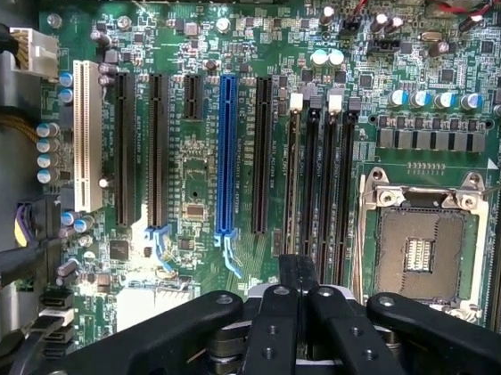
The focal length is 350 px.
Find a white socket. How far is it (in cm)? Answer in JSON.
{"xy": [87, 134], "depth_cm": 19.3}
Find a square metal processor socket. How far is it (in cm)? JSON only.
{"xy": [421, 251], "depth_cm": 20.5}
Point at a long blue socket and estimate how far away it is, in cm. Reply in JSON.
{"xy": [227, 152], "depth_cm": 19.9}
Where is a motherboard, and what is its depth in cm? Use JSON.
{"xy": [197, 36], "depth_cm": 19.9}
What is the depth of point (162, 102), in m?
0.20
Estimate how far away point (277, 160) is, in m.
0.20
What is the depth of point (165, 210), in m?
0.21
